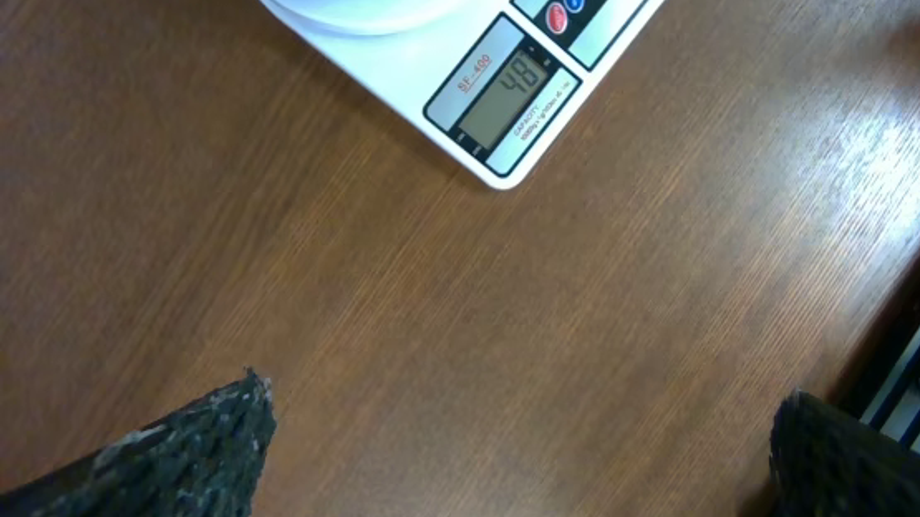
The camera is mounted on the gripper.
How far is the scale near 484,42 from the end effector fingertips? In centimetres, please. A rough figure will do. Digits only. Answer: 22
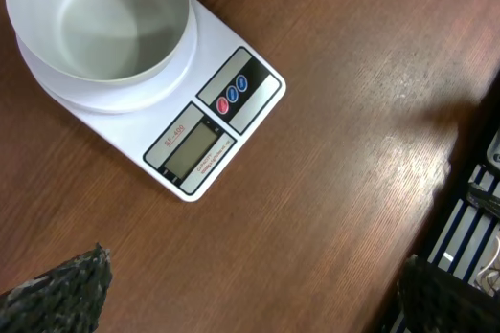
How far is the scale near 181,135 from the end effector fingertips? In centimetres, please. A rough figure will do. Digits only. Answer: 21
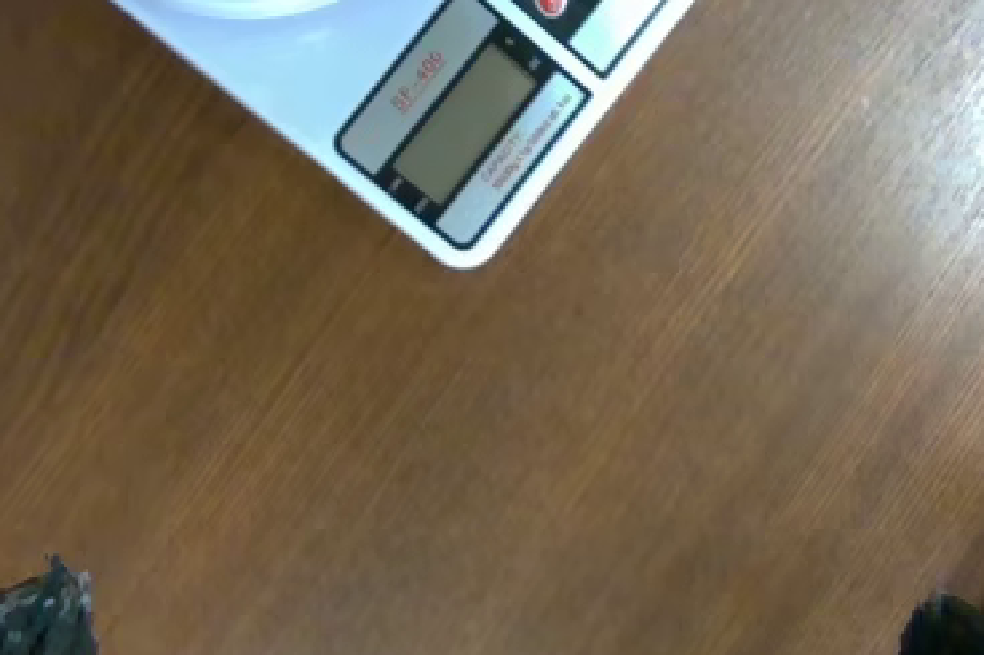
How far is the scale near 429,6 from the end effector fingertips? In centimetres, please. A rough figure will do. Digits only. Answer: 23
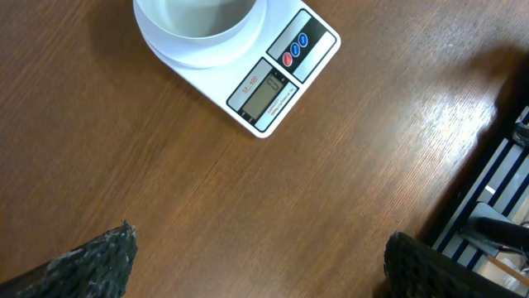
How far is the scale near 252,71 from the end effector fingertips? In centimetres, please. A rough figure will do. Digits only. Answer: 24
